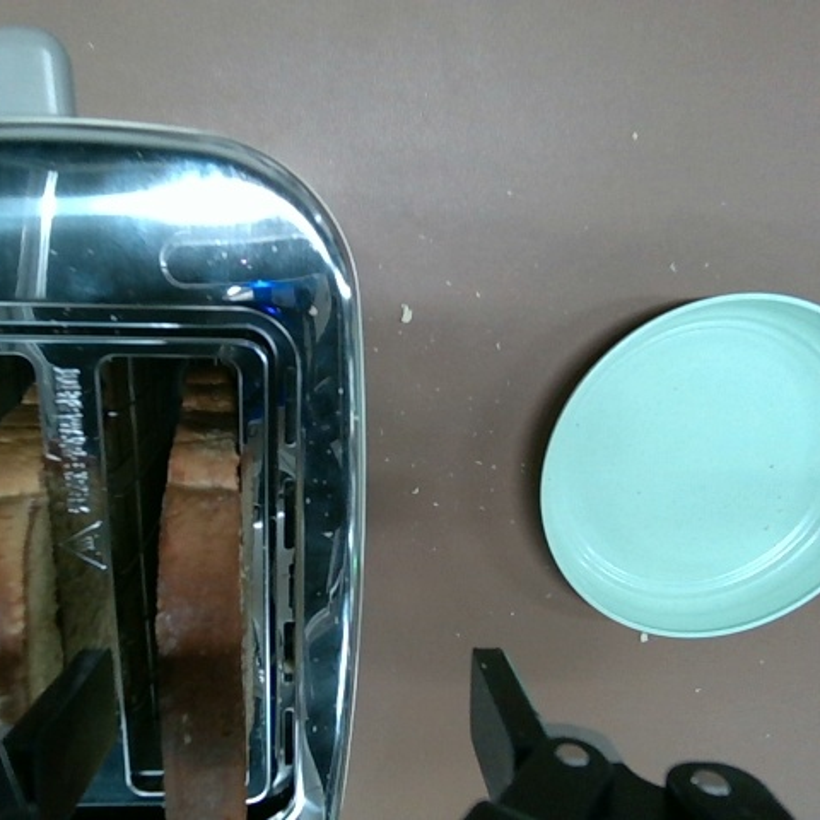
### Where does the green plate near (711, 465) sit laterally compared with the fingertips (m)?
Should be 0.222 m to the right.

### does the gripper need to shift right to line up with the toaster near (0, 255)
no

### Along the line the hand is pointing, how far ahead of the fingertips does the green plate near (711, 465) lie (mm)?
Roughly 210 mm.

